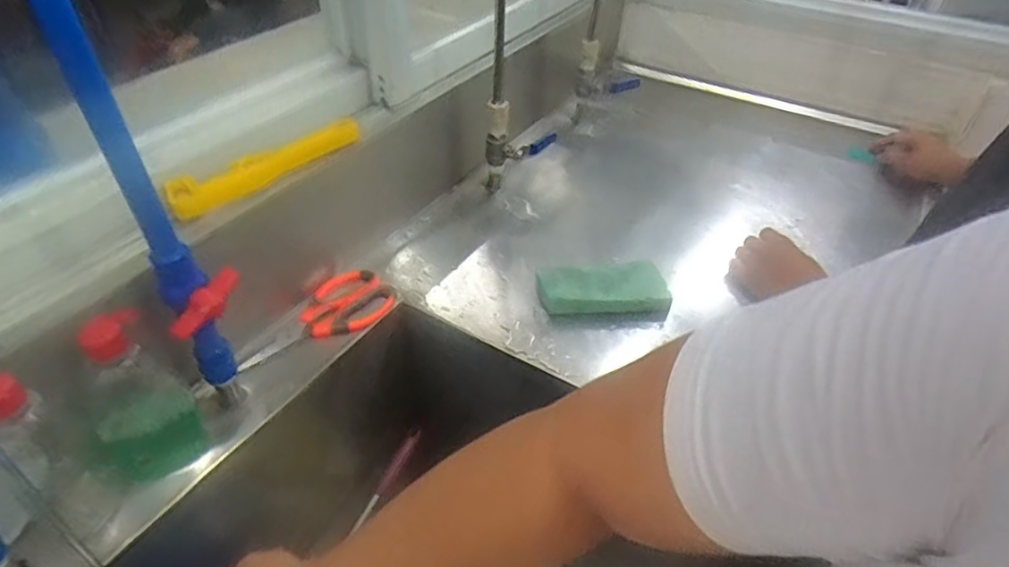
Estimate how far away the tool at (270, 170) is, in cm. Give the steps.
Opposite edges: (167, 205), (361, 133)
Physical span across the view ≈ 21.0 cm
Span in the image = √((361 - 167)² + (205 - 133)²) = 207 px
Focal length ≈ 610 px
Distance from the camera = focal length · physical span / span in the image = 610 · 21.0 / 207 = 61.9 cm
